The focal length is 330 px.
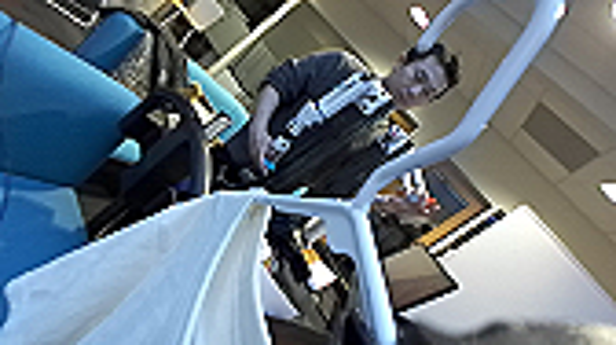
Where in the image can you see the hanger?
(441,148)

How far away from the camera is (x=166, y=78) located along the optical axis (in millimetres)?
1617

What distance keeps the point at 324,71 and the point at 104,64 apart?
1085 millimetres

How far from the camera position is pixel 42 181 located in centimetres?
87.4

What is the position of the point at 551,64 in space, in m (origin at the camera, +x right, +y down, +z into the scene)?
(1.786, -0.845, 2.347)

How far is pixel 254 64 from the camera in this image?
14.702 feet

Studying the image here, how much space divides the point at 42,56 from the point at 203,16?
2930 mm

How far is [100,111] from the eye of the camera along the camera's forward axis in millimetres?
855

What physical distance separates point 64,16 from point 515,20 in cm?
356.6

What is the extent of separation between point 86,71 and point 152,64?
83.9 cm

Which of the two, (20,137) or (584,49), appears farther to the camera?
(584,49)

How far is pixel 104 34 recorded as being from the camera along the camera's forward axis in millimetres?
1491

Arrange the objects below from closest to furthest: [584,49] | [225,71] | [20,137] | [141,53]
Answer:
[20,137], [141,53], [584,49], [225,71]

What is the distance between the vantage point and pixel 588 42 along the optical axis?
83.16 inches

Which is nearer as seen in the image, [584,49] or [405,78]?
[405,78]

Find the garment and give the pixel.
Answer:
(155, 277)

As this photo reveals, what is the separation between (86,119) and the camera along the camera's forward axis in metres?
0.843

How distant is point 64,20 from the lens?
2.668 meters

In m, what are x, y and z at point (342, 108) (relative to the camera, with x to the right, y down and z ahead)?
(0.110, -0.206, 0.925)
